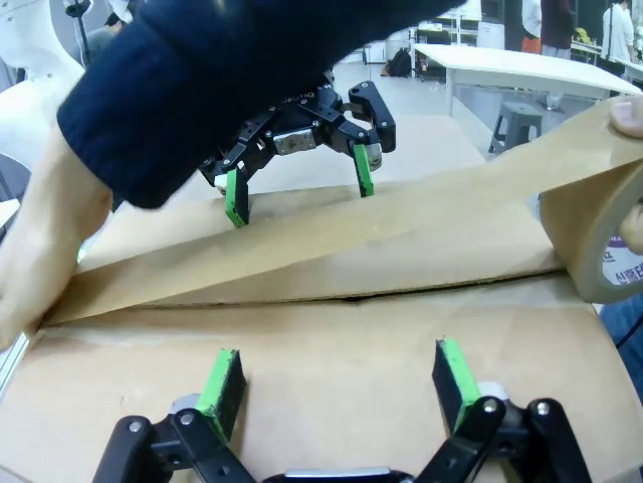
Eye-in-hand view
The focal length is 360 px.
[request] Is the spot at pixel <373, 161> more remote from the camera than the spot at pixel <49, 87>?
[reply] Nope.
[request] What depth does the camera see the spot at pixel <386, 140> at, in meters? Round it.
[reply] 0.26
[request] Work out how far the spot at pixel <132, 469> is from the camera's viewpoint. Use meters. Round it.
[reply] 0.08
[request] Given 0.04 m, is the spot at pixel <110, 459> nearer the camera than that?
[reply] Nope.
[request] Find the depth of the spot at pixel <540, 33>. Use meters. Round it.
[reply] 3.09
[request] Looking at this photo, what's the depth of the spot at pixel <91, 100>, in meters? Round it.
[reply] 0.14
